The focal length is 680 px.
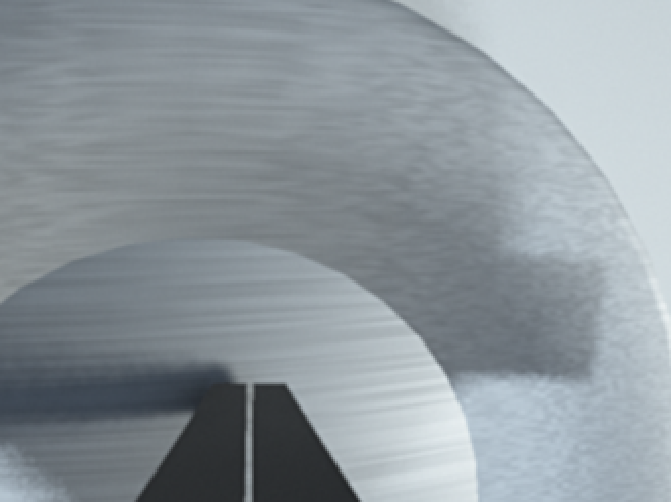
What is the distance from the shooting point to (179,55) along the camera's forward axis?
0.333ft

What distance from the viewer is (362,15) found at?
0.107 meters

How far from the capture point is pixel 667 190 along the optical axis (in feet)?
0.534

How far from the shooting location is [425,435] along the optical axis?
129 mm

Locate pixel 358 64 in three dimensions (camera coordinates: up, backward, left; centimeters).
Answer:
(3.1, -11.0, -0.4)

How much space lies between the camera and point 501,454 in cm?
13.3

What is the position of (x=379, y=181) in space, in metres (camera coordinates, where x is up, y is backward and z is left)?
(0.012, -0.120, -0.008)

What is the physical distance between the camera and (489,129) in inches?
4.65

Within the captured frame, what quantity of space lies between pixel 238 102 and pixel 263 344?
0.042 meters

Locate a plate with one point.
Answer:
[80, 297]

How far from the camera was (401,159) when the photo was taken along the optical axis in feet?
0.390

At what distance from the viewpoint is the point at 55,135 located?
0.098 meters
